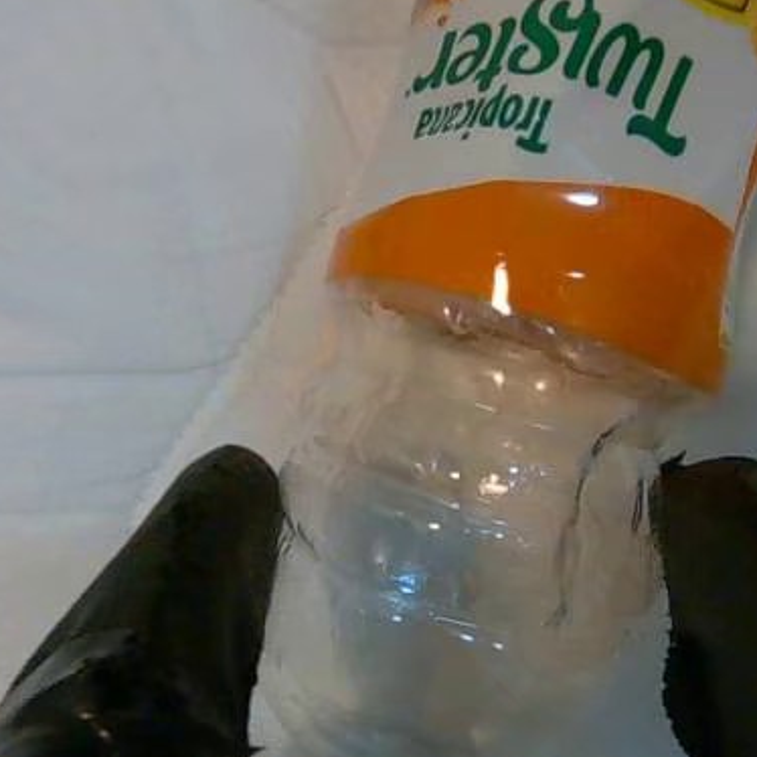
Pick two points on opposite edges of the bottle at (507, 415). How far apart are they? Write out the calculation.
Real span ≈ 4.2 cm
Edges: (333, 360), (655, 463)
Span in pixels = √((655 − 333)² + (463 − 360)²) = 338 px
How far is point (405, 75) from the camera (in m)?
0.103
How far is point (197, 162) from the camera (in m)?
0.130
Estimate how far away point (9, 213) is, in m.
0.137
